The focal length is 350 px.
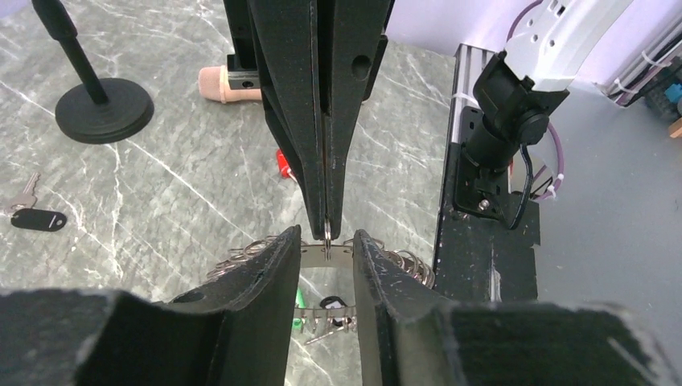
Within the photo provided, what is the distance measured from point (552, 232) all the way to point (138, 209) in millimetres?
492

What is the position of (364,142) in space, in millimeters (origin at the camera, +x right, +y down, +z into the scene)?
(34, -72, 482)

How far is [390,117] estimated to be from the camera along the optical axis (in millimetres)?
519

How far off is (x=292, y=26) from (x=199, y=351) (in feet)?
0.356

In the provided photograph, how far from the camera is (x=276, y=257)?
0.105 meters

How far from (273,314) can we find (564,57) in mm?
365

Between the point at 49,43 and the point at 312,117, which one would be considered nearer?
the point at 312,117

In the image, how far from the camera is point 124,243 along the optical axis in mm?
356

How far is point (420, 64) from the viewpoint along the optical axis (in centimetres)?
60.8

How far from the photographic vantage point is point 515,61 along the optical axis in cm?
35.6

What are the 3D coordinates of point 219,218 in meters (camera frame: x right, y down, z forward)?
(-0.134, 0.026, 0.387)

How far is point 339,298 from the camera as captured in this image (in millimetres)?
349

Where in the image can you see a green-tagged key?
[297,323]

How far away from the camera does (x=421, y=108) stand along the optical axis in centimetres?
54.0

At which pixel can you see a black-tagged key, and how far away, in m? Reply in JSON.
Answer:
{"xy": [330, 304], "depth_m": 0.346}

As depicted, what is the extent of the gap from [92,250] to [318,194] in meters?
0.312

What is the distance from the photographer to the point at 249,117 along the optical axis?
0.481 metres

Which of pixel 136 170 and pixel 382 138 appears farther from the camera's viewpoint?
pixel 382 138

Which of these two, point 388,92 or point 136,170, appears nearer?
point 136,170
